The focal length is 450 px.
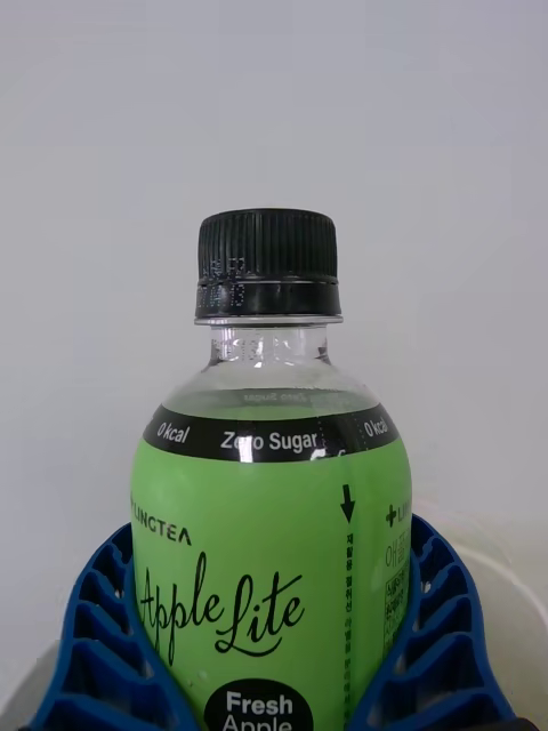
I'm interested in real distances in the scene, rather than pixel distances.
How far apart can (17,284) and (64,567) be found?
27.7 centimetres

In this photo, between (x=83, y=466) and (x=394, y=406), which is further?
(x=83, y=466)

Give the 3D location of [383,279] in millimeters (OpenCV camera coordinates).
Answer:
(77, -61, 312)

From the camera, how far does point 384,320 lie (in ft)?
1.047

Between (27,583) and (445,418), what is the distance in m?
0.433

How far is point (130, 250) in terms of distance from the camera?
32.8cm

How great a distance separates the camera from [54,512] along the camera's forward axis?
418mm

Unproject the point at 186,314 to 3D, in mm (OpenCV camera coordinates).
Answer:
(-65, -40, 342)

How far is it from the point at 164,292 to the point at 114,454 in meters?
0.152

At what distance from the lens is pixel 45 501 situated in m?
0.415

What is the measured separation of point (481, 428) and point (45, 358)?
352mm

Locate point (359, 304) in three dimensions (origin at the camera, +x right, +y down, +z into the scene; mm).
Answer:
(62, -44, 319)

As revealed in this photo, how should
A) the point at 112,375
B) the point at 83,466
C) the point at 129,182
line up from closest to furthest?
the point at 129,182 → the point at 112,375 → the point at 83,466

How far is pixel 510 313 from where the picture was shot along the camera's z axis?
30.7 cm

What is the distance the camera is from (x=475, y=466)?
0.351 metres

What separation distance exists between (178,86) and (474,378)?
29.3 cm

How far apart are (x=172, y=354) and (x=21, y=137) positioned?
195 mm

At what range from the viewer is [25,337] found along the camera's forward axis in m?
0.366

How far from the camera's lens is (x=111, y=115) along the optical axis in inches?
12.40

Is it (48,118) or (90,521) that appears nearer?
(48,118)

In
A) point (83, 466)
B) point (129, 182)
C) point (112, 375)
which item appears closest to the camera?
point (129, 182)

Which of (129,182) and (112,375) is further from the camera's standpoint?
(112,375)

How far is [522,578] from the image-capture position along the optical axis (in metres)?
0.382
